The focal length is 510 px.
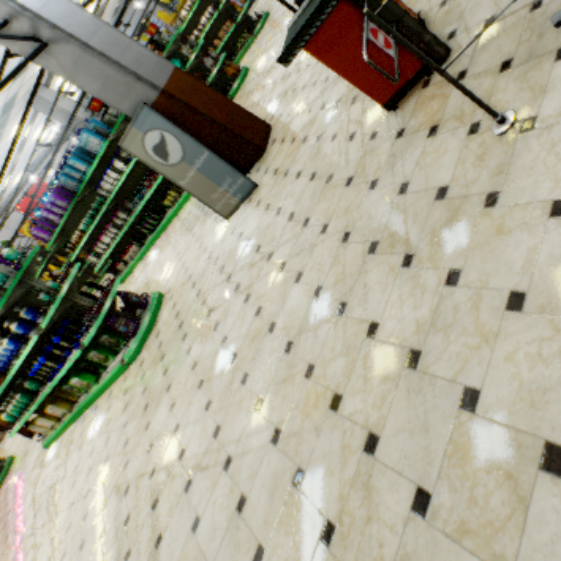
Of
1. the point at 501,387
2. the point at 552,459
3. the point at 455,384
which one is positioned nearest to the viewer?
the point at 552,459

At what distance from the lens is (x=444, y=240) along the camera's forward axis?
261cm

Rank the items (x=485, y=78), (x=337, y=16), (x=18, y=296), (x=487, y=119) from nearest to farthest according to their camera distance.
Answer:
(x=487, y=119) → (x=485, y=78) → (x=337, y=16) → (x=18, y=296)

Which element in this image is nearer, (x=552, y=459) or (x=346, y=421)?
(x=552, y=459)

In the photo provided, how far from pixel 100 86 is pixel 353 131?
3785mm

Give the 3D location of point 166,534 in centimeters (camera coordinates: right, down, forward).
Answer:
(-79, 183, 423)

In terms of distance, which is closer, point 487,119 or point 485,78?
point 487,119

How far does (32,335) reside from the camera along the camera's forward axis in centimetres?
804

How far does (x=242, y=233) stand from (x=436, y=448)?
436 cm

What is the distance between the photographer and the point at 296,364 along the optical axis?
11.6 ft

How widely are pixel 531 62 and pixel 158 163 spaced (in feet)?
16.8

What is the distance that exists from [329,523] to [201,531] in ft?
4.80

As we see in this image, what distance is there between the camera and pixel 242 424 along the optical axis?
3886 millimetres

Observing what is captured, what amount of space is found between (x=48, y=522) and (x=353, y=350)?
6.80m

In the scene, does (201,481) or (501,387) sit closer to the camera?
(501,387)

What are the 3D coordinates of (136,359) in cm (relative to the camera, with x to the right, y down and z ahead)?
(-202, 107, 803)

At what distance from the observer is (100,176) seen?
11.6 m

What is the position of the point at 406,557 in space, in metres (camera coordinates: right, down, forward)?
(0.50, 1.04, 2.07)

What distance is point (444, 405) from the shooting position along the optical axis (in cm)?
218

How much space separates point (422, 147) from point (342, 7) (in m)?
1.13

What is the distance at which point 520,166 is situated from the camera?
230cm

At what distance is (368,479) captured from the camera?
2439 millimetres

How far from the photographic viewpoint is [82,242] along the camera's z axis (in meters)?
12.6
